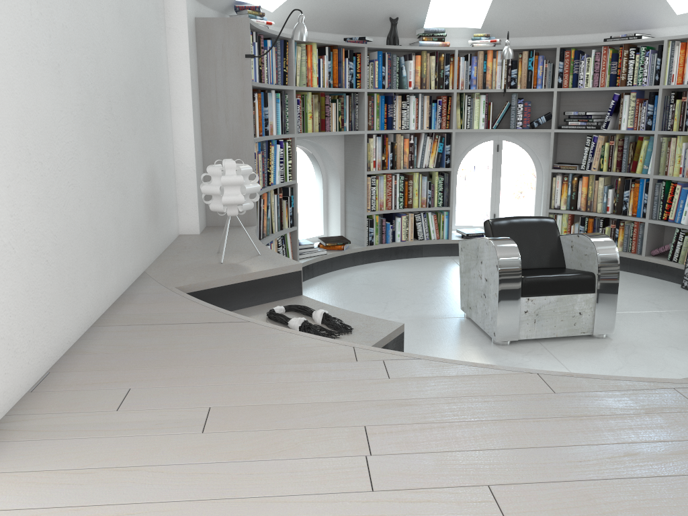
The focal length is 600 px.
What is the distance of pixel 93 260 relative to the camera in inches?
88.2

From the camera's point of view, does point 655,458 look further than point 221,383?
No

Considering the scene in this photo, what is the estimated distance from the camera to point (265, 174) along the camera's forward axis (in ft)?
14.7

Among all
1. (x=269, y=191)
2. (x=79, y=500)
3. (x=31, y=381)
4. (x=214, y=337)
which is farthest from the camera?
(x=269, y=191)

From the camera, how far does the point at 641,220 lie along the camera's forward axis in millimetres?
5314

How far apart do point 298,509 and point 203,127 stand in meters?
3.18

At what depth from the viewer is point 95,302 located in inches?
88.3

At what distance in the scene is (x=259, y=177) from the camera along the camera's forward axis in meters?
4.31

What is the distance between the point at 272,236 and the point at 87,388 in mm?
3003

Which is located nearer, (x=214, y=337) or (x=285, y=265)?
(x=214, y=337)

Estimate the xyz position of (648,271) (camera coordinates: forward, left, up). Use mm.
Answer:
(5325, -2724, -283)

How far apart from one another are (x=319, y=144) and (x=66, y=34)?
12.2 ft

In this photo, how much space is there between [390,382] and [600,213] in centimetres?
451

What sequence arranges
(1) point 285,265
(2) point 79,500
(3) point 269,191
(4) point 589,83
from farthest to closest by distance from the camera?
(4) point 589,83 > (3) point 269,191 > (1) point 285,265 > (2) point 79,500

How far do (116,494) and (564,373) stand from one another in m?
1.26

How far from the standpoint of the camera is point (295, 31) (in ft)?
12.7

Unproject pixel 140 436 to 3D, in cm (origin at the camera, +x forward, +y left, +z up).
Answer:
(145, 49, -48)

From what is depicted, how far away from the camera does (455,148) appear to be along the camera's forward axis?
622 cm

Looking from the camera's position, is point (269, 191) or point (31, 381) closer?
point (31, 381)

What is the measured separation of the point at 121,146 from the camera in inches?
103

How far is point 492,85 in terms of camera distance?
578 cm

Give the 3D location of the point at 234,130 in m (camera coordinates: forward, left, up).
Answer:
(3.97, 0.73, 0.73)

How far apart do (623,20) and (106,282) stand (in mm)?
5070
